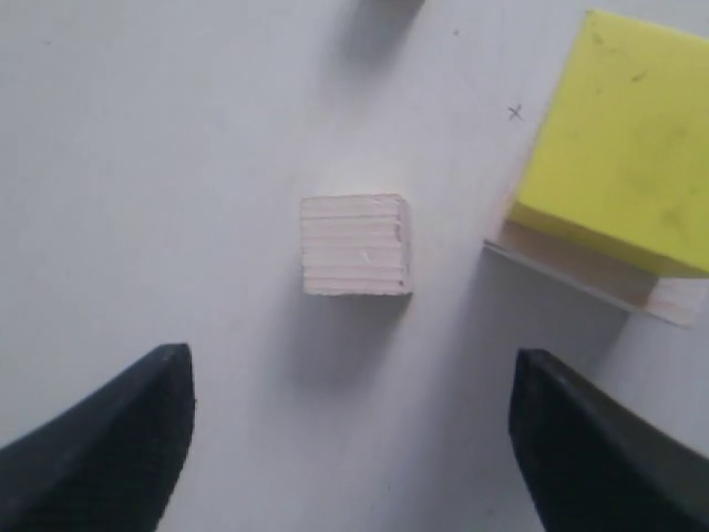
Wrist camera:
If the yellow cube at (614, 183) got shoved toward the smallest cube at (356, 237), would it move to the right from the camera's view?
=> no
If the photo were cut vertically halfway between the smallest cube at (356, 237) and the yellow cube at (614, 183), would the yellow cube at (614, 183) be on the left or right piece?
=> right
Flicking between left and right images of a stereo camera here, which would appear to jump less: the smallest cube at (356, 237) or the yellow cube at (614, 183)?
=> the smallest cube
